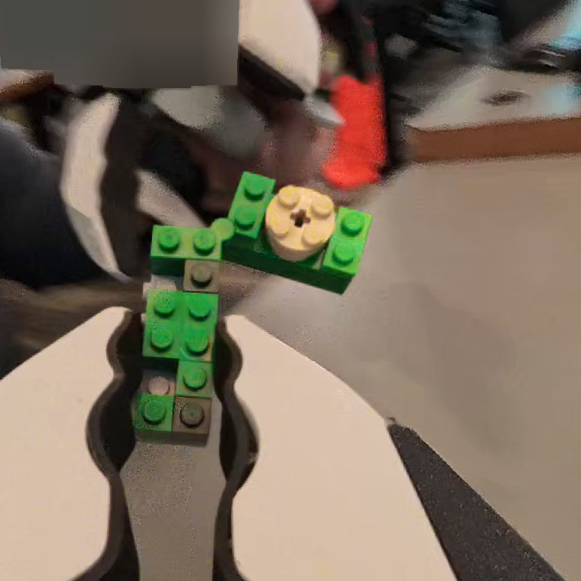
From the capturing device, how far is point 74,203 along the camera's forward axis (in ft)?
0.62

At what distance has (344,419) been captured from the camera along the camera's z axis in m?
0.10

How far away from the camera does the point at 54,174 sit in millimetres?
425

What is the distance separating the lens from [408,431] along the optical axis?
97 mm

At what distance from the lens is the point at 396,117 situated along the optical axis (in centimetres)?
82.6
